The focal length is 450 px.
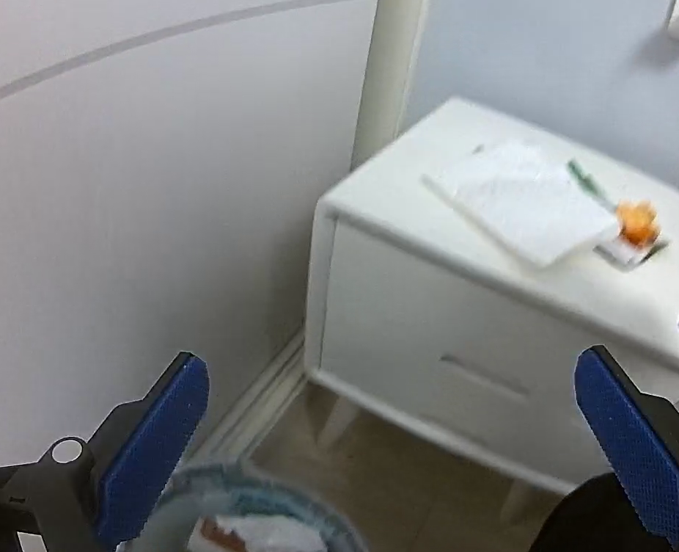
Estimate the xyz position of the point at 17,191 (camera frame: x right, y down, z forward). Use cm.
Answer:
(-20.5, -4.5, 22.7)

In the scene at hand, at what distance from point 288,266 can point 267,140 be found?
0.739 ft

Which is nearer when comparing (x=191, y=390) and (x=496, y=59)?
(x=191, y=390)

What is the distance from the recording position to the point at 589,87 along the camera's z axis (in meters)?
0.51

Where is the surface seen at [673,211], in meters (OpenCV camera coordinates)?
(0.409, -0.069, 0.439)

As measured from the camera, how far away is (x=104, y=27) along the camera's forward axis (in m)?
0.23

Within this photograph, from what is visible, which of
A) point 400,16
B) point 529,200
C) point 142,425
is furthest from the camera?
point 400,16

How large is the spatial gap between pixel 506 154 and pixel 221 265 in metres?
0.32

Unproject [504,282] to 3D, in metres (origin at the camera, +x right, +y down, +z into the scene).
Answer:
(0.124, 0.006, 0.325)

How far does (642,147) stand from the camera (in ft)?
1.67

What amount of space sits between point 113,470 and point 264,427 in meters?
0.65

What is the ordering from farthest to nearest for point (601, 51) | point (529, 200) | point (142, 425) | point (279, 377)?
point (279, 377) > point (601, 51) > point (529, 200) > point (142, 425)

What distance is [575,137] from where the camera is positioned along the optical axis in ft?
1.83

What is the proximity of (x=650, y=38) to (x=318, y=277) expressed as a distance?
51.8 centimetres

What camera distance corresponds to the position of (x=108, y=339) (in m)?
0.36

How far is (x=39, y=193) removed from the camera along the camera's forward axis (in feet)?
0.80

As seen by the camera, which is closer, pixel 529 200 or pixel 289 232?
pixel 529 200

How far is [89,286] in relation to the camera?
319 mm

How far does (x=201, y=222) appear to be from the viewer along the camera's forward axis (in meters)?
0.42

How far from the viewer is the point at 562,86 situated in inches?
20.73

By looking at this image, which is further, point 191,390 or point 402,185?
point 402,185

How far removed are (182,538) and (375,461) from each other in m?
0.41

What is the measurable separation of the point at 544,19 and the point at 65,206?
1.930 feet
